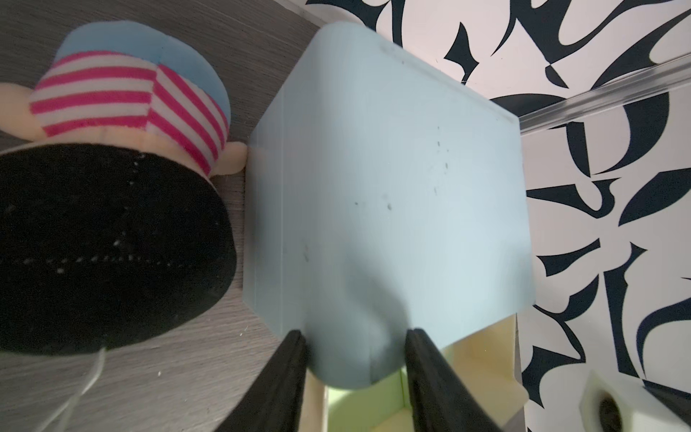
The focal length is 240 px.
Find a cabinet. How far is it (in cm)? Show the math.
Pixel: (373, 188)
Opposite edges: (368, 29), (394, 371)
Size in the image = sqrt((394 - 368)**2 + (371 - 29)**2) = 343 px
Real size ~ 13.1 cm
Distance = focal length * real size / size in the image = 240 * 13.1 / 343 = 9.2 cm
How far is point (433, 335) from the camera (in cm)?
10.2
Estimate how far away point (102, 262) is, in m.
0.10
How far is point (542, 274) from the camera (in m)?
0.55
